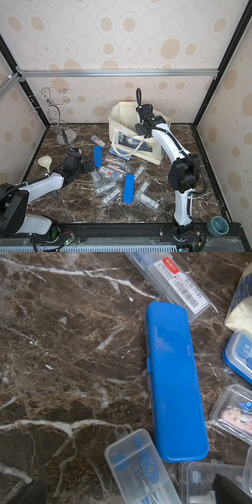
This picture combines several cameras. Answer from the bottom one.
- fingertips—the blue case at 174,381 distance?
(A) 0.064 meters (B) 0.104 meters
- (B) 0.104 meters
